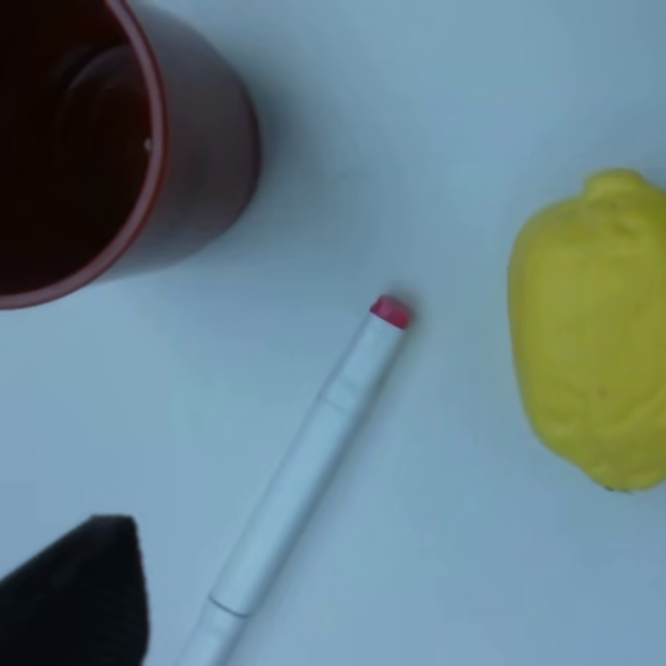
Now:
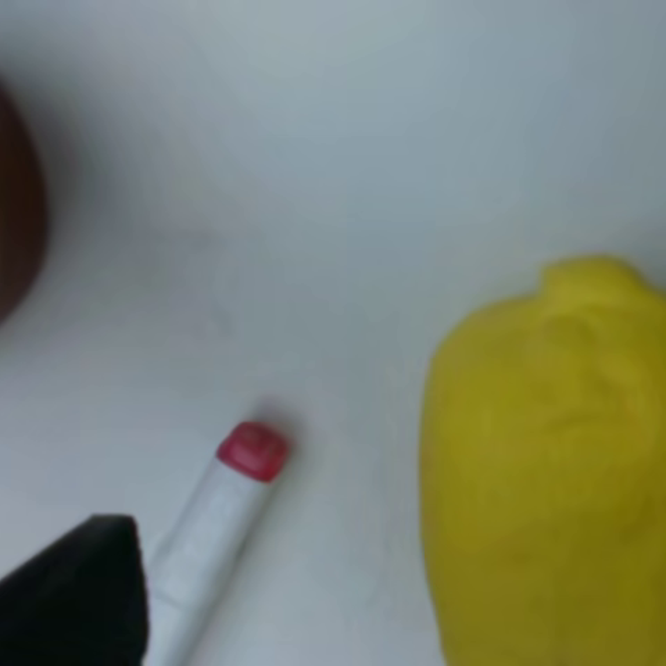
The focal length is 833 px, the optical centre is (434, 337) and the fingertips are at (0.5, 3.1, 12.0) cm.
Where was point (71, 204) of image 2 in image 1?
[276, 154]
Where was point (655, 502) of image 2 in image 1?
[653, 290]
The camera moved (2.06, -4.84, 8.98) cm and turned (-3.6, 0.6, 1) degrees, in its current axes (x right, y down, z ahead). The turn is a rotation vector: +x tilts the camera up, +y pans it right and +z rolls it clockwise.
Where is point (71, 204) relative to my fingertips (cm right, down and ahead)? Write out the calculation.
Same point in image 1: (276, 154)
Lens distortion: small
With the camera's turn undone = (276, 154) rotated by (3.6, -0.6, -1) degrees = (261, 101)
Shift in x = 261 - 71 = 190 px
Pixels from centre = 261 - 434 = -173 px
Depth = (focal length · move right - pixels from centre · move ahead) / shift = (833 · 2.06 - (-173) · 8.98) / 190 = (1715.98 - (-1553.54)) / 190 = 3269.52 / 190 = 17.2 cm
Right of the camera = (x - centre x) · depth / focal length = (71 - 434) · 17.2 / 833 = -7.5 cm
Down from the camera = (y - centre y) · depth / focal length = (204 - 337) · 17.2 / 833 = -2.7 cm
From the fingertips = (right, down, depth) - fingertips = (-7.5, -2.7, 17.2) - (0.5, 3.1, 12.0) = (-8.0, -5.8, 5.2) cm
Between the fingers? no
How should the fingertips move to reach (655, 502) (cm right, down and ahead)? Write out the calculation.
Same point in image 1: (653, 290)
Lens distortion: small
With the camera's turn undone = (653, 290) rotated by (3.6, -0.6, -1) degrees = (644, 234)
Shift in y = 234 - 502 = -268 px
Pixels from centre = 234 - 337 = -103 px
Depth = (focal length · move down - pixels from centre · move ahead) / shift = (833 · (-4.84) - (-103) · 8.98) / (-268) = (-4031.72 - (-924.94)) / (-268) = -3106.78 / (-268) = 11.6 cm
Right of the camera = (x - centre x) · depth / focal length = (655 - 434) · 11.6 / 833 = 3.1 cm
Down from the camera = (y - centre y) · depth / focal length = (502 - 337) · 11.6 / 833 = 2.3 cm
From the fingertips = (right, down, depth) - fingertips = (3.1, 2.3, 11.6) - (0.5, 3.1, 12.0) = (2.6, -0.8, -0.4) cm
Between the fingers? maybe
